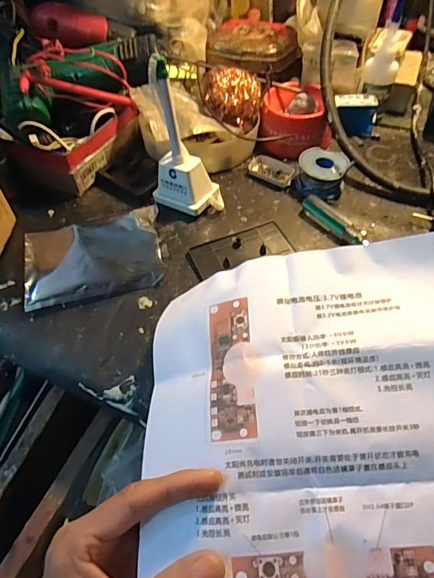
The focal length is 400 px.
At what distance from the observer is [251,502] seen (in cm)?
22.0

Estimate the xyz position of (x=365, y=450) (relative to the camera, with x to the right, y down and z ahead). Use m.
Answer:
(0.082, 0.090, 0.222)

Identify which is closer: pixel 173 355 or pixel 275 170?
pixel 173 355

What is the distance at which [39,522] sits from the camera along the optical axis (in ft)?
1.046

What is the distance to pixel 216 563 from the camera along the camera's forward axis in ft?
0.674

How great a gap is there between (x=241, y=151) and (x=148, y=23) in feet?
0.608

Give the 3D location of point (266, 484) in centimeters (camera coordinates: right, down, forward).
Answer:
(2.8, 10.9, 22.2)

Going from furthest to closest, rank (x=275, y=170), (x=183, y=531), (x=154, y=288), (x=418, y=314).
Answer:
(x=275, y=170) > (x=154, y=288) > (x=418, y=314) > (x=183, y=531)

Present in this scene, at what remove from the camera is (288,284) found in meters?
0.269

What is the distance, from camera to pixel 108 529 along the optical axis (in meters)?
0.219

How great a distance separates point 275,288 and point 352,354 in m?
0.064

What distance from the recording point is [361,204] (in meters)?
0.425

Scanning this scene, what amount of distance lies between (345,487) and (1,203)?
0.377 metres

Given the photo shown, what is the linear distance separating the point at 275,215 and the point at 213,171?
0.301 ft

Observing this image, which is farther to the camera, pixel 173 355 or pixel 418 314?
pixel 173 355

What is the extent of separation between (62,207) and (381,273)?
328 mm

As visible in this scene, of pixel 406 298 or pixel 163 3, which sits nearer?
pixel 406 298

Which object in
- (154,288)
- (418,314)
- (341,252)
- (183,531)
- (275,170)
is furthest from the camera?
(275,170)

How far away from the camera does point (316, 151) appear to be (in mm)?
430

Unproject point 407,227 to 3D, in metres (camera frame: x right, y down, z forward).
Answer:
(0.191, -0.062, 0.403)

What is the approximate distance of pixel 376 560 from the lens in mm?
206

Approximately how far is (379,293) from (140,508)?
0.630 feet

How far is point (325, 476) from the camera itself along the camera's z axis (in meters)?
0.222
